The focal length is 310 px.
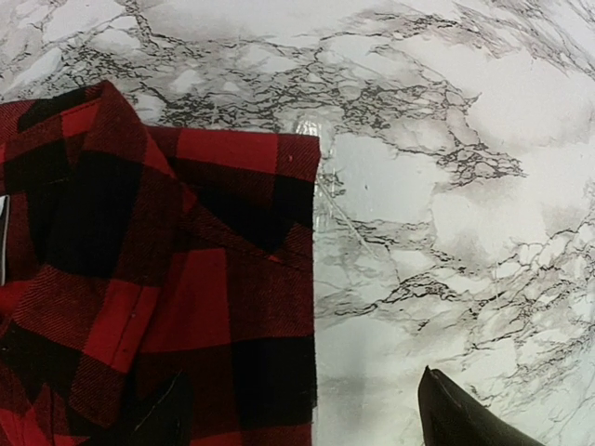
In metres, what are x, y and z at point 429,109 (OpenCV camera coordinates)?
(0.068, -0.065, 0.151)

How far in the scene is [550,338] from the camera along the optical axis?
0.535ft

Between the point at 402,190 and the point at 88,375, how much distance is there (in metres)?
0.158

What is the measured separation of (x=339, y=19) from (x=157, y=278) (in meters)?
0.157

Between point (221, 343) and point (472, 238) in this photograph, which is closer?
point (221, 343)

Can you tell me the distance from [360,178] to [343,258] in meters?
0.038

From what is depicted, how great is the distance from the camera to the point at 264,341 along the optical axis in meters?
0.113

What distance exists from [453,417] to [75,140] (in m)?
0.156

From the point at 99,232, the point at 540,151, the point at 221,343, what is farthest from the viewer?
the point at 540,151

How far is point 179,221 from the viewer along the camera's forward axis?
0.371 ft

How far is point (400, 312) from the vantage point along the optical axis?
0.484 ft

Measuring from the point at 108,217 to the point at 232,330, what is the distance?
0.199ft

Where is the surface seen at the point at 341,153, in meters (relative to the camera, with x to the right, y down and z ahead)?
(0.018, -0.036, 0.145)

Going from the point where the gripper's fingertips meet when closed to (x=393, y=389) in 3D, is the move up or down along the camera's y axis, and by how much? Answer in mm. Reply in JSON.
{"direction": "down", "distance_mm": 32}

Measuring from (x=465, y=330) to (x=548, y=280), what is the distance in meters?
0.076

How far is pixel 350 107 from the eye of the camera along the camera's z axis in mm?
146

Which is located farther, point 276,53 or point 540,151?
point 540,151

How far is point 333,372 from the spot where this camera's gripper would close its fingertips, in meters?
0.054

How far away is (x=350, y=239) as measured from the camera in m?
0.145

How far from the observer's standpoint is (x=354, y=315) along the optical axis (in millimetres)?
144

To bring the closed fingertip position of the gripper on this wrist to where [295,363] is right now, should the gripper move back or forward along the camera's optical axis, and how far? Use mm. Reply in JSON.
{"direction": "forward", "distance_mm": 20}

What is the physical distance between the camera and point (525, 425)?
0.161 metres

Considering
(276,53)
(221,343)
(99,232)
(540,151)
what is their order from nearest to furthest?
(99,232), (221,343), (276,53), (540,151)

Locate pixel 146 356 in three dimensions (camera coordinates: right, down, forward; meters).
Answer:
(-0.059, 0.048, 0.102)

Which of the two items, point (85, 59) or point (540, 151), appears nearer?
point (85, 59)

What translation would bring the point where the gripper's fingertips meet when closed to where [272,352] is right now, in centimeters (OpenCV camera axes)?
(-1.2, -0.7, 1.9)

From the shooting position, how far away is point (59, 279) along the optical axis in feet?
0.269
